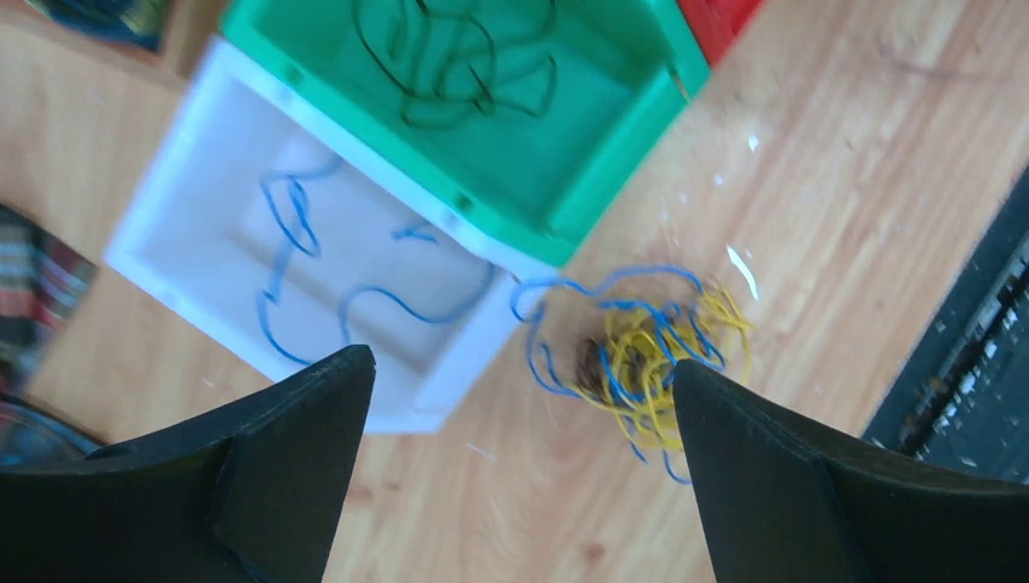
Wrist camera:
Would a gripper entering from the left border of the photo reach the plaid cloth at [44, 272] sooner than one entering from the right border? yes
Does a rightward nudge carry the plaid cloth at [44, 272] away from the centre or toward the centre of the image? toward the centre
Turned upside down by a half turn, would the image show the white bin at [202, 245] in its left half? no
